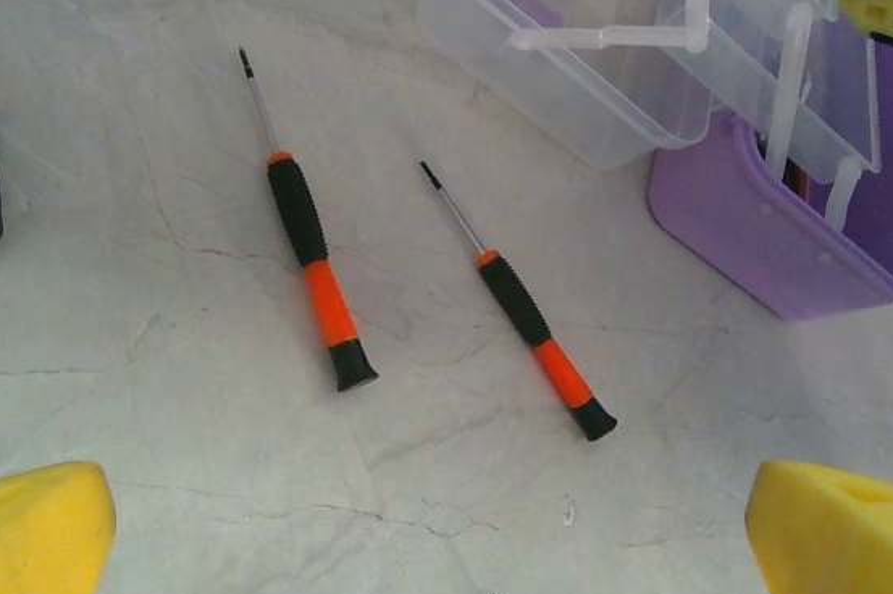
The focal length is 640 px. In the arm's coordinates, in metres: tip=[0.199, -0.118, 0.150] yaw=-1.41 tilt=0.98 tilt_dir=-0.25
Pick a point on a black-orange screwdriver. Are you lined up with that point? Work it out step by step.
Black-orange screwdriver: at (501, 280)
Where the gripper would land, going straight down: (209, 519)
Offset right in the picture ~ 0.111 m
Offset up in the picture ~ 0.098 m
Picture right, in the arm's axes = (cos(yaw), sin(yaw)) = (cos(-1.41), sin(-1.41)) = (0.160, -0.987)
Picture up, in the arm's axes = (-sin(yaw), cos(yaw)) = (0.987, 0.160)
Move = offset right * picture right + offset up * picture up = 0.111 * (0.160, -0.987) + 0.098 * (0.987, 0.160) = (0.114, -0.094) m
Goal = tip + move = (0.199, -0.118) + (0.114, -0.094) = (0.313, -0.212) m
Distance to move = sqrt(0.114**2 + (-0.094)**2) = 0.148 m
Lined up (within 0.02 m)? 0.148 >= 0.02, so no
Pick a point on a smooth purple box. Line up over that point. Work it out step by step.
Smooth purple box: at (716, 199)
Where the gripper would land, going straight down: (209, 519)
Offset right in the picture ~ 0.230 m
Offset up in the picture ~ 0.154 m
Picture right, in the arm's axes = (cos(yaw), sin(yaw)) = (cos(-1.41), sin(-1.41)) = (0.160, -0.987)
Picture up, in the arm's axes = (-sin(yaw), cos(yaw)) = (0.987, 0.160)
Move = offset right * picture right + offset up * picture up = 0.230 * (0.160, -0.987) + 0.154 * (0.987, 0.160) = (0.189, -0.202) m
Goal = tip + move = (0.199, -0.118) + (0.189, -0.202) = (0.388, -0.320) m
Distance to move = sqrt(0.189**2 + (-0.202)**2) = 0.277 m
Lined up before the move (within 0.02 m)? 0.277 >= 0.02, so no
